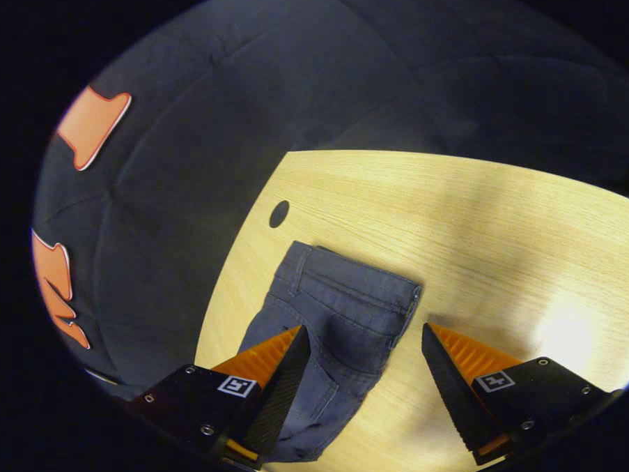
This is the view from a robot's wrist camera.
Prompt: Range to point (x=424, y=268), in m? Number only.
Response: 0.175

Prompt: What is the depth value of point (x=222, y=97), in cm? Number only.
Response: 28.8

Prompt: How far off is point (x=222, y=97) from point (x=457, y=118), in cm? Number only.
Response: 51.2

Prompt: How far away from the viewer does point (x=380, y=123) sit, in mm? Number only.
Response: 427

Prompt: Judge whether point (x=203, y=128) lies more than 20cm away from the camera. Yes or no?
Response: Yes.

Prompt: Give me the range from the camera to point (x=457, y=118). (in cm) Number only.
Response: 38.2

